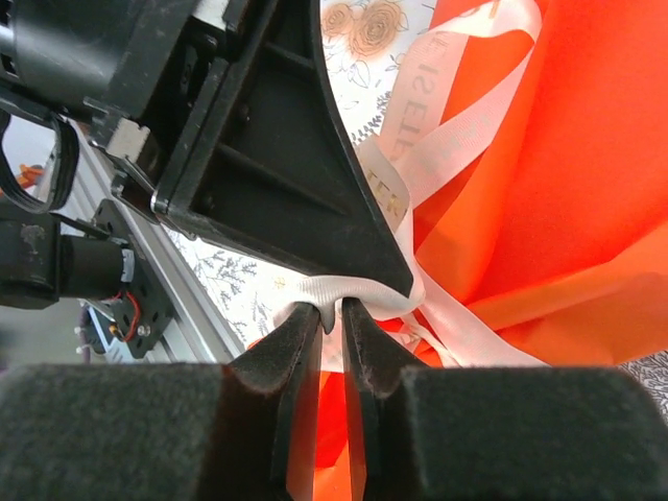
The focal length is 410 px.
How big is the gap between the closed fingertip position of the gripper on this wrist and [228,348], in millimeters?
223

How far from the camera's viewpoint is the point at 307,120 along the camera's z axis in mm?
136

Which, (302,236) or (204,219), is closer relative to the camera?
(204,219)

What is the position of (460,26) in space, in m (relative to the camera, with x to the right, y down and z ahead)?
(0.056, -0.100, 0.183)

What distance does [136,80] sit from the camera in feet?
0.334

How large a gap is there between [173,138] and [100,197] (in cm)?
46.4

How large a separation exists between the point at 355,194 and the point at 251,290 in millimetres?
216

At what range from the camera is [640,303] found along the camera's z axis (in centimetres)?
15.1

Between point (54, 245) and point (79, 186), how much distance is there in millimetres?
223

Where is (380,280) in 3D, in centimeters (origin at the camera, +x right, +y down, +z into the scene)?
(1.5, 1.1, 14.0)

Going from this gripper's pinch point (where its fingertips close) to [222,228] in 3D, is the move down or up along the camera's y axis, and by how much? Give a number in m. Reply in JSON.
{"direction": "up", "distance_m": 0.025}

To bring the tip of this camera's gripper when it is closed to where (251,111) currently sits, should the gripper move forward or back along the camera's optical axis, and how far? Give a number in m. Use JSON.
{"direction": "back", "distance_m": 0.018}

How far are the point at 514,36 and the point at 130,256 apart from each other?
397 millimetres

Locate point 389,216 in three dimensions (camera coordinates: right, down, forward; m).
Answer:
(0.021, -0.013, 0.164)

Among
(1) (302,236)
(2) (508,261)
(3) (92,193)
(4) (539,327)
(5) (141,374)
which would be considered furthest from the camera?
(3) (92,193)

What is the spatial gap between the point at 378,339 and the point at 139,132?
0.076 m

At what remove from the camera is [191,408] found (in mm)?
37

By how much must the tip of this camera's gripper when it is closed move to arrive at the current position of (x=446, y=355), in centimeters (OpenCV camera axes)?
(4.7, 2.5, 1.9)

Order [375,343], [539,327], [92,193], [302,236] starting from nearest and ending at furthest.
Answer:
[375,343] < [302,236] < [539,327] < [92,193]

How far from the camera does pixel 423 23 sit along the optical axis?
275 mm

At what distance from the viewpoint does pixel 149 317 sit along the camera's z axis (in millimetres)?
396

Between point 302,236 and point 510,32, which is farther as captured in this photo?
point 510,32

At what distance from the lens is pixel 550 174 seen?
190mm

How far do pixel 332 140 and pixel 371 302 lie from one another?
5.5cm

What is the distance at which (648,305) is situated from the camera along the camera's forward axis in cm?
15.0

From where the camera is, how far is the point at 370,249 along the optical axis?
13.9 centimetres

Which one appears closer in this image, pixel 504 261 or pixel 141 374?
pixel 141 374
